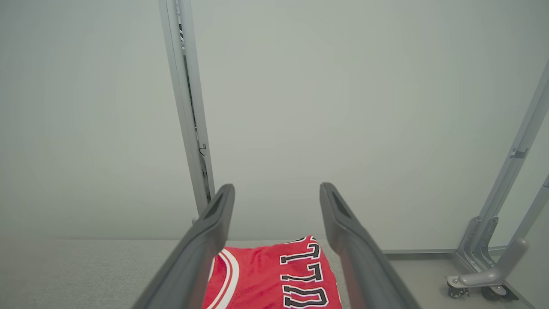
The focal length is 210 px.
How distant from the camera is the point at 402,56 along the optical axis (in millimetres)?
555

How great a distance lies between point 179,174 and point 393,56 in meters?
0.714

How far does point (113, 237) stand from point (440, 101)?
1.179 meters

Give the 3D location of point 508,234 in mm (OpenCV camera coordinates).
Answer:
(885, 307, 753)

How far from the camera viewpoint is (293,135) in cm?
64.3

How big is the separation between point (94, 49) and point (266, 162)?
0.556 metres

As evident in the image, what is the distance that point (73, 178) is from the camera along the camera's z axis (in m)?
0.665

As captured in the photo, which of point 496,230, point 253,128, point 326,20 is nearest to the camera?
point 326,20

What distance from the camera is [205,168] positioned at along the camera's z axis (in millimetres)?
692

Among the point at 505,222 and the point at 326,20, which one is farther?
the point at 505,222

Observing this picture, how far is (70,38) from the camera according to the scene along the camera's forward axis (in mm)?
519

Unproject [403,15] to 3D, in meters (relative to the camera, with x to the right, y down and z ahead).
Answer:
(0.323, -0.344, 0.515)

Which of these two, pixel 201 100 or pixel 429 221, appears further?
pixel 429 221

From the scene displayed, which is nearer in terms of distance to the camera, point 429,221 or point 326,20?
point 326,20

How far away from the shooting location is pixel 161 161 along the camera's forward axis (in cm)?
65.7

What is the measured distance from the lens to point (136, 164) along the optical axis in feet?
2.157

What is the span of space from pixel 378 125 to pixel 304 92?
0.815ft

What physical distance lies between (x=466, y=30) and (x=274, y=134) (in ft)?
1.880

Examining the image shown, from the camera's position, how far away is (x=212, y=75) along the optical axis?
57.1 centimetres

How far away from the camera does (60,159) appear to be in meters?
0.639

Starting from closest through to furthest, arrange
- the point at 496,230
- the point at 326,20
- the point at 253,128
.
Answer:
1. the point at 326,20
2. the point at 253,128
3. the point at 496,230

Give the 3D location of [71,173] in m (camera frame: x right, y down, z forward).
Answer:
(-0.653, 0.065, 0.658)

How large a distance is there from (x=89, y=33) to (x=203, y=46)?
0.957 feet
